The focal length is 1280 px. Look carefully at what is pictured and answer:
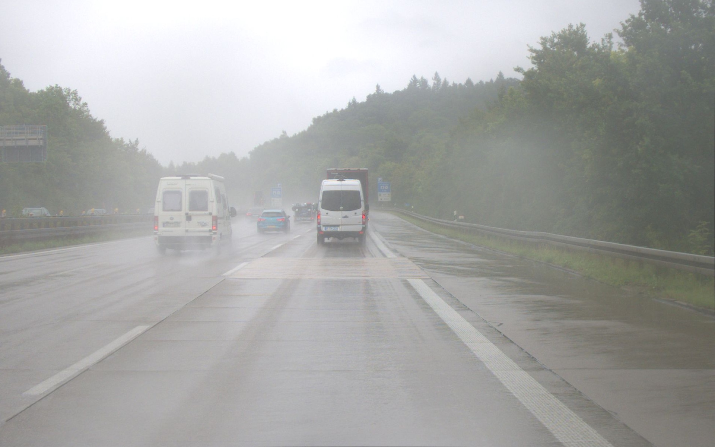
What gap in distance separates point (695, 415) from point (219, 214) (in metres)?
29.3

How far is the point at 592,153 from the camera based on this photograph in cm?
5065

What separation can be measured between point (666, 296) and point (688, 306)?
4.17ft

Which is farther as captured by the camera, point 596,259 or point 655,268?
point 596,259

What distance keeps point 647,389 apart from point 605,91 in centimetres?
3446

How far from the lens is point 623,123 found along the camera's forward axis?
42.6 metres

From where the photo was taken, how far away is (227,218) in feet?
125

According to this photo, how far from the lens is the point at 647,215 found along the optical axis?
43660 millimetres

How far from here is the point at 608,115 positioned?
42858 millimetres

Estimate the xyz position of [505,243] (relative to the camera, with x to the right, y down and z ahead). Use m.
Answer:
(5.26, 0.87, 44.67)

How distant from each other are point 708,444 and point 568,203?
50596mm

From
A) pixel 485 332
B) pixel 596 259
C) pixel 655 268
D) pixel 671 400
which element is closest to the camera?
pixel 671 400

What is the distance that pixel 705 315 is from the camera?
1909 centimetres

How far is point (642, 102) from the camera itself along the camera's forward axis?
4305 centimetres

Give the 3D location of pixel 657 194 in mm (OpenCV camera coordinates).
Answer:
(9752, -791, 41169)

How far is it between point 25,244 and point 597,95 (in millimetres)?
19755

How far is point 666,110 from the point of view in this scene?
40.9 metres

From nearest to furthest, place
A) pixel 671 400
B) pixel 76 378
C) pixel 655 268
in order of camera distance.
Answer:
pixel 671 400 → pixel 76 378 → pixel 655 268

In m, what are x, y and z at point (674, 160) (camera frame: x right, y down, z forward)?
(10.16, -1.84, 40.52)

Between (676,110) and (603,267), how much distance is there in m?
15.3

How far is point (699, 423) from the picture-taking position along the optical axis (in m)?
8.80

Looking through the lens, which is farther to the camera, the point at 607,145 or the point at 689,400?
the point at 607,145

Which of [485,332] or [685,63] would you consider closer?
[485,332]
